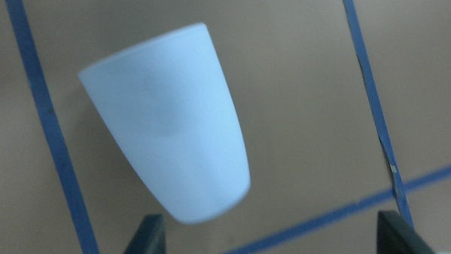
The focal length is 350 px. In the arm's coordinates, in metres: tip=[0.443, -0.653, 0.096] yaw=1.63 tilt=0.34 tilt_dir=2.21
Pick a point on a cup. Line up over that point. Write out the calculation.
Cup: at (159, 95)
Where the gripper would land: (233, 194)
Offset right in the picture ≈ -0.046 m
Offset up in the picture ≈ 0.061 m
Picture right, in the arm's axes = (cos(yaw), sin(yaw)) = (cos(1.63), sin(1.63)) = (-0.059, 0.998)
Picture up, in the arm's axes = (-sin(yaw), cos(yaw)) = (-0.998, -0.059)
Move = offset right * picture right + offset up * picture up = -0.046 * (-0.059, 0.998) + 0.061 * (-0.998, -0.059) = (-0.058, -0.050) m
New position = tip + move = (0.443, -0.653) + (-0.058, -0.050) = (0.385, -0.703) m
Length of the move = sqrt((-0.058)^2 + (-0.050)^2) = 0.077 m
Already lined up (within 0.02 m)? 0.077 >= 0.02, so no
